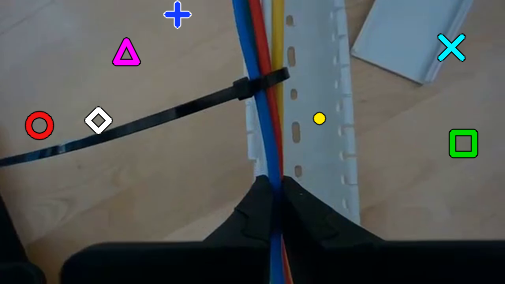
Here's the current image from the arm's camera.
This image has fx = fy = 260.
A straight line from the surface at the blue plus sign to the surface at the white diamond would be 89 millimetres long.
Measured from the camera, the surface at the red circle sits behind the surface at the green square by 27 millimetres.
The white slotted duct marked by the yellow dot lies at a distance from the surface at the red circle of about 194 millimetres.
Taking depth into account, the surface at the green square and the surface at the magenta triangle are 222 millimetres apart.
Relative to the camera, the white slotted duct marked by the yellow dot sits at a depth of 158 millimetres.
